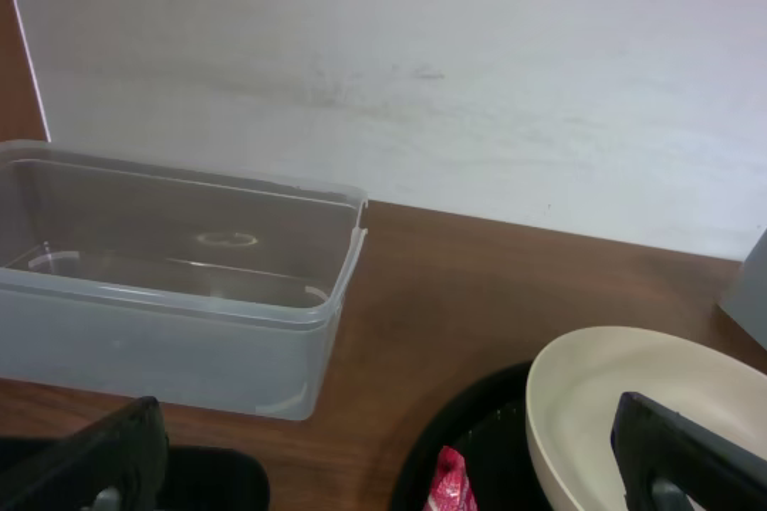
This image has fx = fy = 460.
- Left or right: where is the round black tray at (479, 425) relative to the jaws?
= right
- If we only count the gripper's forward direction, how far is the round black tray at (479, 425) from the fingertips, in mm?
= 157
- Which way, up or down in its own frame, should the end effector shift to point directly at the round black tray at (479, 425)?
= down
